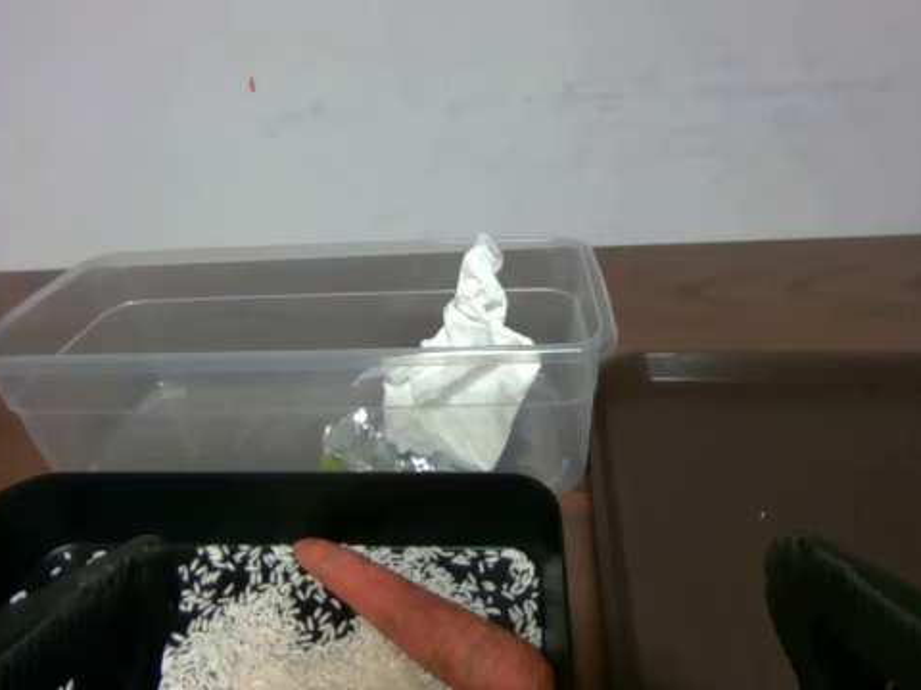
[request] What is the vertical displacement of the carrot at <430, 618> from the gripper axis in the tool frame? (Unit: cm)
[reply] 13.3 centimetres down.
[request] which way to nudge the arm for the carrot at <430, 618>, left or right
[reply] Left.
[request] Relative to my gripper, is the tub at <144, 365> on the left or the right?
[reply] Left.
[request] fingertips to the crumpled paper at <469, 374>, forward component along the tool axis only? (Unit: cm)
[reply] 18.2 centimetres.
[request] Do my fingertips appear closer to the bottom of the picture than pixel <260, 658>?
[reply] No.
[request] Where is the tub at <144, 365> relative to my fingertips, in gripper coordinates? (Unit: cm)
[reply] 15.1 centimetres left, then 6.1 centimetres down, then 18.0 centimetres forward.
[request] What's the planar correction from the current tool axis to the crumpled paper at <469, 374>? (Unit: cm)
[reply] 0.2 centimetres left, then 6.7 centimetres down.
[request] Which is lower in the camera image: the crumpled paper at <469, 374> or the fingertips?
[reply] The fingertips.
